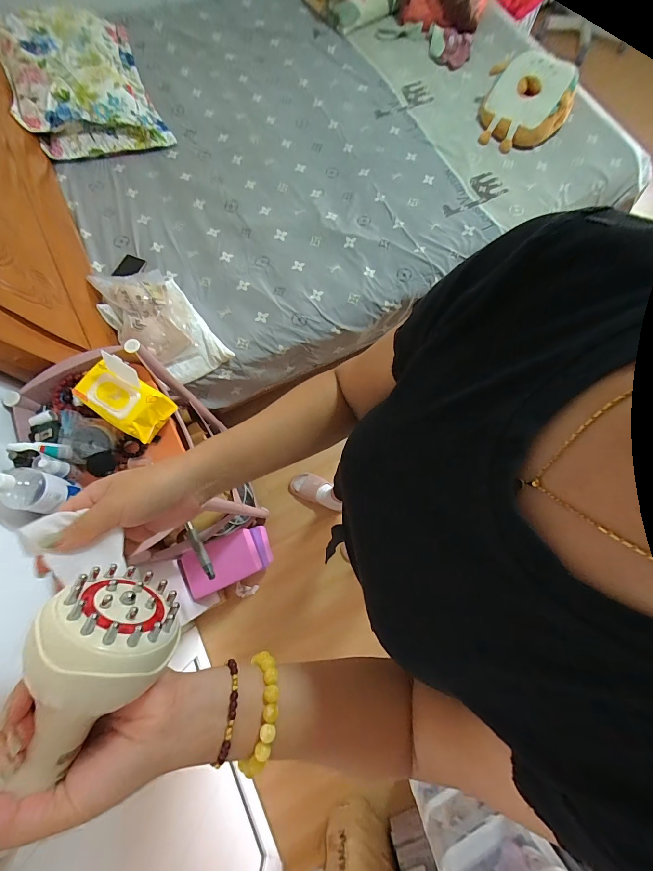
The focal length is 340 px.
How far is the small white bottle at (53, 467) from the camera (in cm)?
64.9
